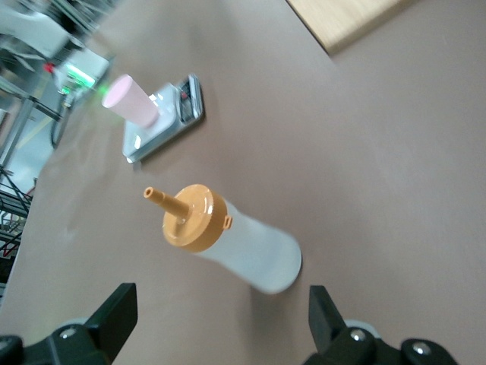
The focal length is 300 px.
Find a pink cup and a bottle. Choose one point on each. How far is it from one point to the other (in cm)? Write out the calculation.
Pink cup: pixel (125, 98), depth ≈ 54.3 cm
Bottle: pixel (203, 224), depth ≈ 21.6 cm
Offset across the image ≈ 26.8 cm
Depth offset = 54.3 − 21.6 = 32.7 cm
Distance = √(offset across the image² + depth offset²) = √(26.8² + 32.7²) = 42.3 cm
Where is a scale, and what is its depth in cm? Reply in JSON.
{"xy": [179, 102], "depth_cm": 61.2}
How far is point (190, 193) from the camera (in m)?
0.238
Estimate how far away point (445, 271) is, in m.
0.251
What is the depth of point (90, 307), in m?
0.494
